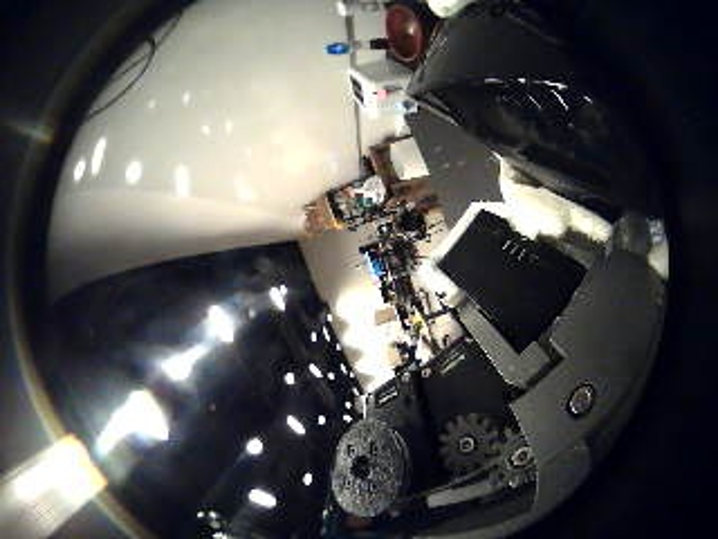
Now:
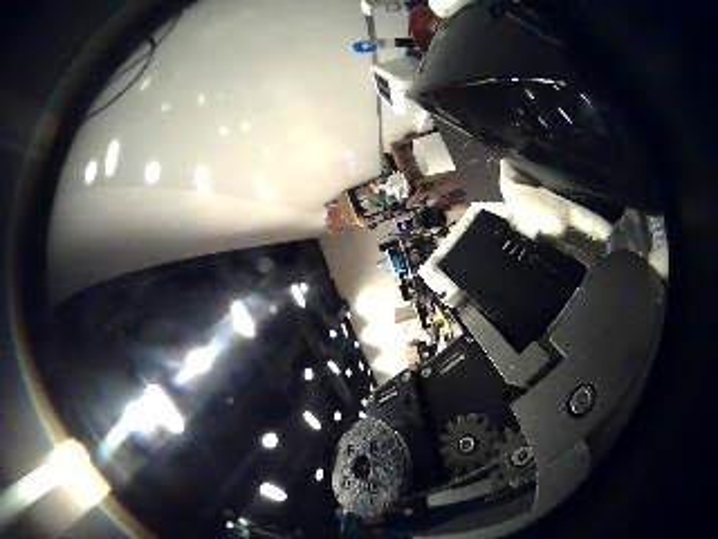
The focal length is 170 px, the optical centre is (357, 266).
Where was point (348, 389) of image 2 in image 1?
[332, 393]
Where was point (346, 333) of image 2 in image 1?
[327, 336]
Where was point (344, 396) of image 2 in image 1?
[327, 400]
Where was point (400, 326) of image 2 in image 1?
[381, 328]
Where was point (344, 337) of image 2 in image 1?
[325, 340]
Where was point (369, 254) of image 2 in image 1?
[348, 257]
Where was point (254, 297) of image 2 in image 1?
[237, 299]
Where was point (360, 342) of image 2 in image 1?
[341, 344]
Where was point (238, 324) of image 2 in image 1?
[217, 329]
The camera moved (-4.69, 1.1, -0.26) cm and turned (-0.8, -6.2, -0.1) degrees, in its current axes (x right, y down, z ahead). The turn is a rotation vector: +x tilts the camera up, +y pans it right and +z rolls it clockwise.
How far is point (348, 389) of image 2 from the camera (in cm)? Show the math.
Match in image 1: (332, 393)
Lens distortion: too large to triangulate
Depth by eye ≈ 480.2 cm
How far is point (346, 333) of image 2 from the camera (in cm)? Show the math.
Match in image 1: (327, 336)
Lens distortion: small
Corrected for the turn = (327, 336) rotated by (0.8, 6.2, 0.1) degrees = (346, 332)
Parallax in y = 332 − 333 = -1 px, too small to triangulate
Depth by eye ≈ 590.0 cm
